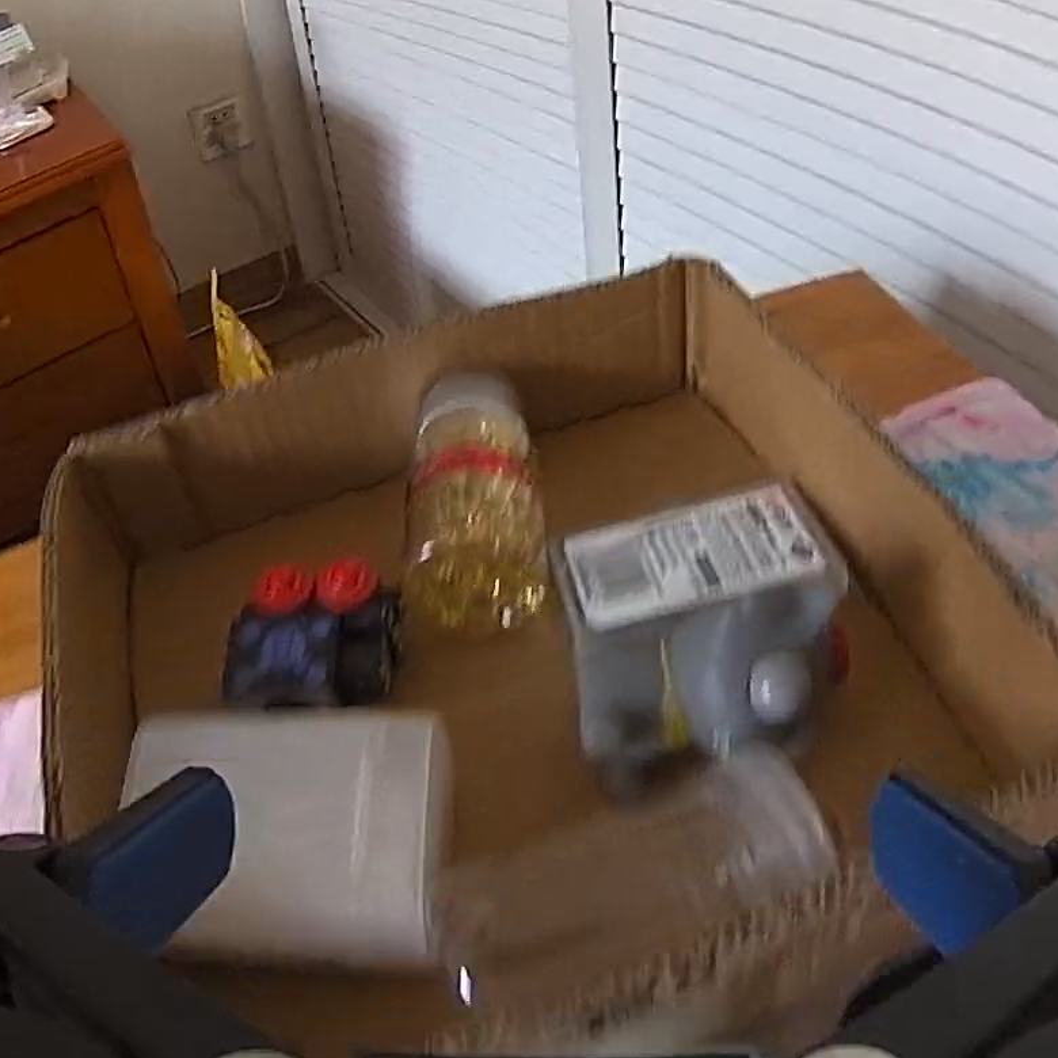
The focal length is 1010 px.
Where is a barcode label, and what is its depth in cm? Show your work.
Location: (734, 544)
Endpoints: (575, 587), (805, 525)
Size in the image = sqrt((805 - 575)^2 + (587 - 525)^2) = 238 px
Physical size ≈ 7.8 cm
Depth = focal length * physical size / size in the image = 1010 * 7.8 / 238 = 33.1 cm
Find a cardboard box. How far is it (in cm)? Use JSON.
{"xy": [658, 391], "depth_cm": 40.5}
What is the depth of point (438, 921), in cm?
21.6
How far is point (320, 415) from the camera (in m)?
0.356
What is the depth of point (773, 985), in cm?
20.6
